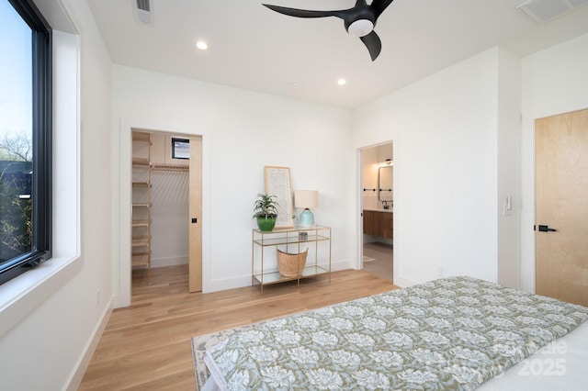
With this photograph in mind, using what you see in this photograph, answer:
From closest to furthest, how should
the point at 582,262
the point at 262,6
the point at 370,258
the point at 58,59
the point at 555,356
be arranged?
the point at 555,356 < the point at 58,59 < the point at 262,6 < the point at 582,262 < the point at 370,258

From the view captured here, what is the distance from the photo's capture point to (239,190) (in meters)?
3.54

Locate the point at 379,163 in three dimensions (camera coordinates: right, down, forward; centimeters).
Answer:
(227, -84, 668)

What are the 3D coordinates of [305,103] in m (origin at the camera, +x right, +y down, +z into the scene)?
(0.18, -1.49, 4.06)

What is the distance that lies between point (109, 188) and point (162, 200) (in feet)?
5.54

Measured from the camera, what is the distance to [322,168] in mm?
4199

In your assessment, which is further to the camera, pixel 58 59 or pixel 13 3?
pixel 58 59

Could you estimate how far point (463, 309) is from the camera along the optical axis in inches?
56.2

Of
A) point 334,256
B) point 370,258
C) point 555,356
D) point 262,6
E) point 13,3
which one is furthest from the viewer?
point 370,258

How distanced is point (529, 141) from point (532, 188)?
51 cm

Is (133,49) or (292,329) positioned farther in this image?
(133,49)

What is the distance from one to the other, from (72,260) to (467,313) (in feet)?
7.80

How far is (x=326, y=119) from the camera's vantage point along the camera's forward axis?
425cm

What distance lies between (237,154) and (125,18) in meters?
1.79

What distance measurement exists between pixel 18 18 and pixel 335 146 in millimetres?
3692

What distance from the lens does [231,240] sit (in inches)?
137

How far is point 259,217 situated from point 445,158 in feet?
7.97

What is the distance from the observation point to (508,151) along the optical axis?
2670mm

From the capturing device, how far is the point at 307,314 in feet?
4.59

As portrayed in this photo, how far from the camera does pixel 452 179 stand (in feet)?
9.73

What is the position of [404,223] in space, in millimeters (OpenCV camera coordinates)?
(1550, 392, 3535)

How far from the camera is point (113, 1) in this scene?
6.51ft
